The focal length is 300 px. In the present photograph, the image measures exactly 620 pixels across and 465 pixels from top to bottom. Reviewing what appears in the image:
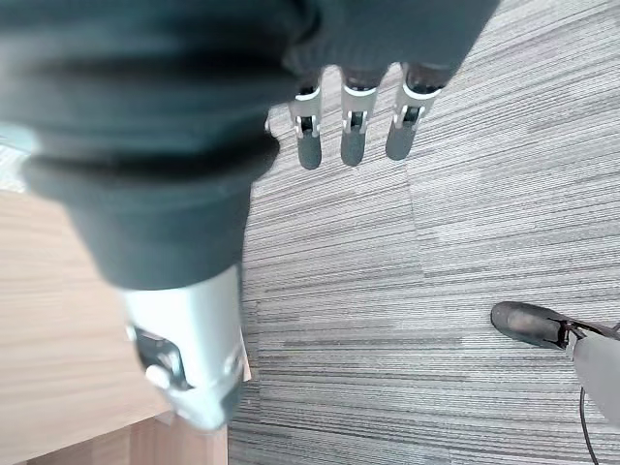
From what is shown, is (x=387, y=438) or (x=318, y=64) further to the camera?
(x=387, y=438)

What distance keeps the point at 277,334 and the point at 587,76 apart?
2.597 feet

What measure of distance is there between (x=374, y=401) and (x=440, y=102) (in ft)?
2.082

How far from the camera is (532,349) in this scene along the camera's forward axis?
1.713 ft

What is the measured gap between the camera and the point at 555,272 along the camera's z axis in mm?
520

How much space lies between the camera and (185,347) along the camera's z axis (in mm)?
94

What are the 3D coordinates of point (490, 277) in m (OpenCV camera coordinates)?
(0.357, 0.055, 0.561)

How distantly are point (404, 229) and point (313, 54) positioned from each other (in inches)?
24.22

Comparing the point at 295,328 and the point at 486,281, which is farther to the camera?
the point at 295,328

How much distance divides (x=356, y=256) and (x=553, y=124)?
16.77 inches

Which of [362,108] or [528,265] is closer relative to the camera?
[362,108]

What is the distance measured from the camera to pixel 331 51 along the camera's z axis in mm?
68

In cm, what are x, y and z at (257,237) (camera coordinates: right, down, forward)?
(-10.3, -2.5, 81.9)

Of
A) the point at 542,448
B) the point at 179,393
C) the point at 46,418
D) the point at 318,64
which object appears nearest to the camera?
the point at 318,64

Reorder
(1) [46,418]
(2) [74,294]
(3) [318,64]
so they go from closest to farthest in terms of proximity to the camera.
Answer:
(3) [318,64], (1) [46,418], (2) [74,294]

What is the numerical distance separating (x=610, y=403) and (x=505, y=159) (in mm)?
434

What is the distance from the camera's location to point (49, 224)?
1.546 ft

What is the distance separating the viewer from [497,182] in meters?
0.574

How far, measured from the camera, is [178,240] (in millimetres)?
71

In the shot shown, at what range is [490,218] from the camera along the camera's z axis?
0.571 metres

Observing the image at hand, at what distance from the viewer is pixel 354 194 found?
0.700m

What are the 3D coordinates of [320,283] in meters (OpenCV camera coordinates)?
(0.058, 0.085, 0.714)

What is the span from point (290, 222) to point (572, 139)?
565 mm
